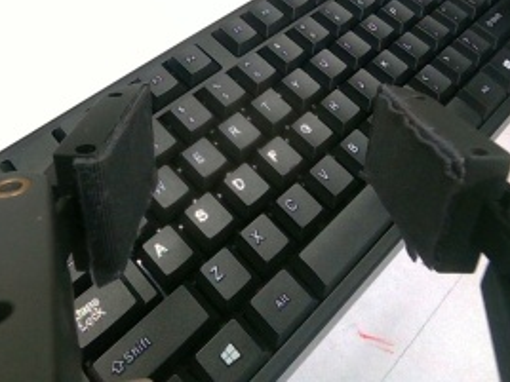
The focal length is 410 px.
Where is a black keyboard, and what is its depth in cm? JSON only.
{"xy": [446, 10], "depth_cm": 21.3}
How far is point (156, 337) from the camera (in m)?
0.129
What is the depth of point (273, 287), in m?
0.140
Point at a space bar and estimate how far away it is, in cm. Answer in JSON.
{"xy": [345, 240], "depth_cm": 15.1}
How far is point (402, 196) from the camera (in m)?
0.094
